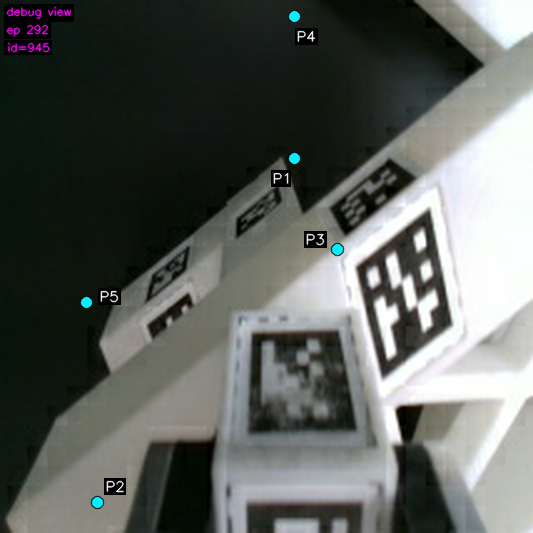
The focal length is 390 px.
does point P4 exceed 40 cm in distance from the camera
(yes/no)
no
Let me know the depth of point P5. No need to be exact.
20 cm
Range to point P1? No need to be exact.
19 cm
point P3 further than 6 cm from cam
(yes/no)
yes
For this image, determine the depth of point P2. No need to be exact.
11 cm
